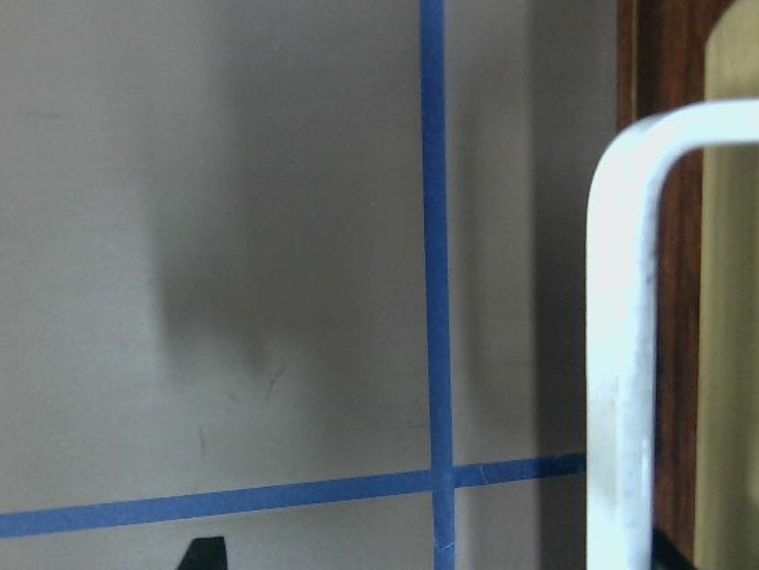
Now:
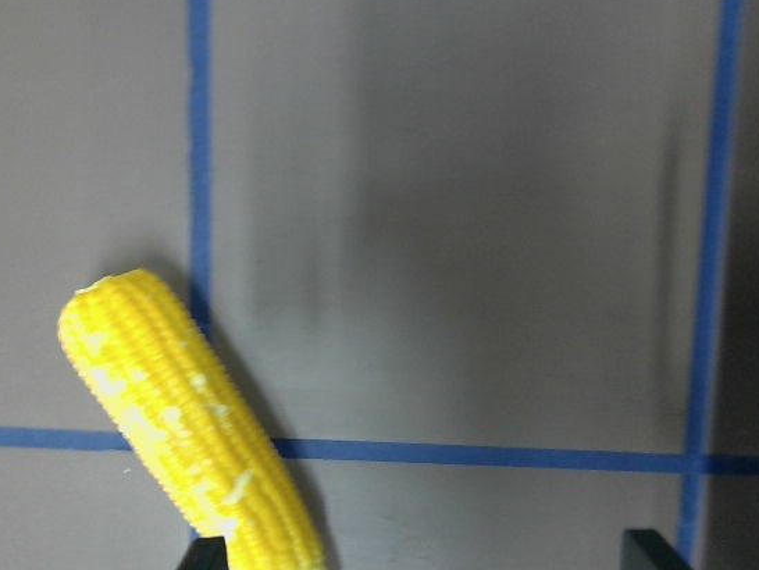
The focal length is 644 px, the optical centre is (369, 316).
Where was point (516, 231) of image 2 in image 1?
[198, 233]
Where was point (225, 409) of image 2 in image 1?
out of view
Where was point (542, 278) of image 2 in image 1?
[239, 287]
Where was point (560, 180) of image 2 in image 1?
[244, 166]
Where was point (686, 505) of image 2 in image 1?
[443, 525]
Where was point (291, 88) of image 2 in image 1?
out of view
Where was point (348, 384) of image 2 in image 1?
[7, 442]
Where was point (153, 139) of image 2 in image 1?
out of view
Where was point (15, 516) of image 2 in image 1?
out of view
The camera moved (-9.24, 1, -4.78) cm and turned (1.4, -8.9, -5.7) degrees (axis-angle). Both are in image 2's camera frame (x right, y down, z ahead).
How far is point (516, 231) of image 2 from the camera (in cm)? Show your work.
Match in image 1: (198, 233)
Lens distortion: small
Without the rotation = (198, 233) rotated by (-1.4, 8.9, 5.7) degrees = (310, 240)
Disparity in x = 310 - 516 = -206 px
Pixels from centre = 310 - 369 = -59 px
Depth = (focal length * move right - pixels from centre * move ahead) / disparity = (644 * (-9.24) - (-59) * (-4.78)) / (-206) = (-5950.56 - 282.02) / (-206) = -6232.58 / (-206) = 30.3 cm
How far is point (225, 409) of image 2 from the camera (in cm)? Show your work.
Match in image 1: out of view, so can't triangulate
Estimated depth ≈ 27.2 cm
